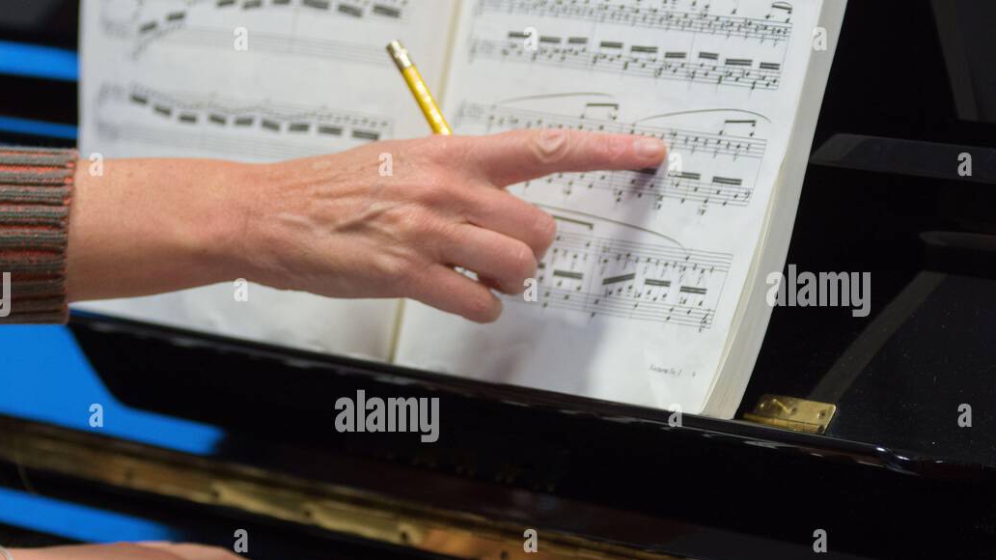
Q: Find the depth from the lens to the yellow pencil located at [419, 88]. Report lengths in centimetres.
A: 90.5
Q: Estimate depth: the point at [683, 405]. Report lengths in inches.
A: 33.4
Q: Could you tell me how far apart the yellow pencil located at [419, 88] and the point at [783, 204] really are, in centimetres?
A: 18.9
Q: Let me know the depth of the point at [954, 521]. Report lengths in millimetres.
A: 820
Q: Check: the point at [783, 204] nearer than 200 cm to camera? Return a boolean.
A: true
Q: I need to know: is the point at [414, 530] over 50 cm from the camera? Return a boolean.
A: true
